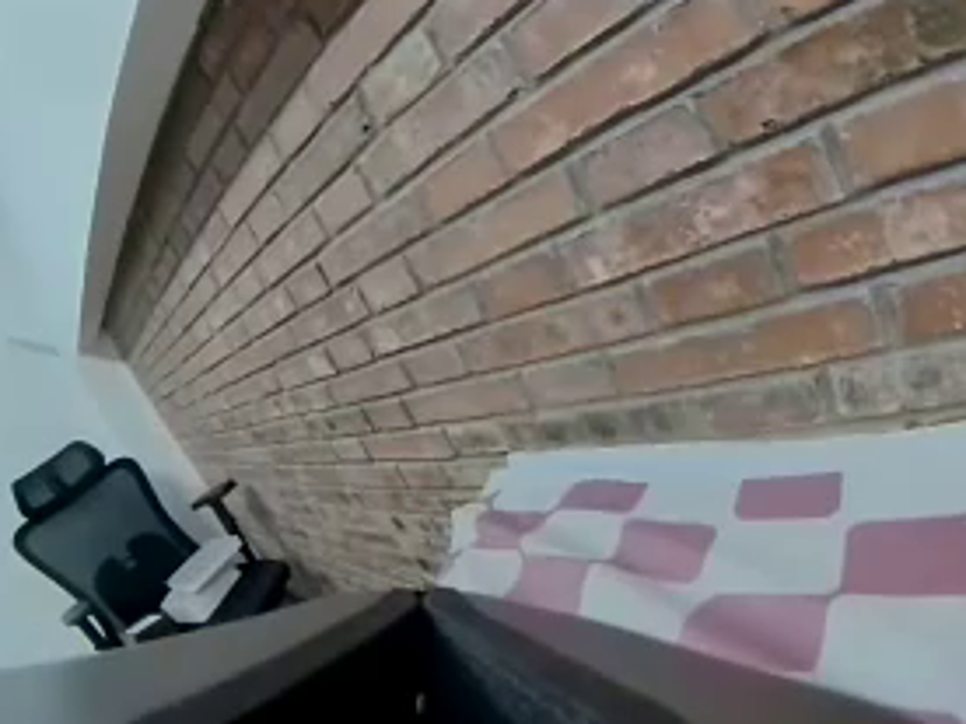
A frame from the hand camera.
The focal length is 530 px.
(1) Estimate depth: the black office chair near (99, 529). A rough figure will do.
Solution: Roughly 158cm
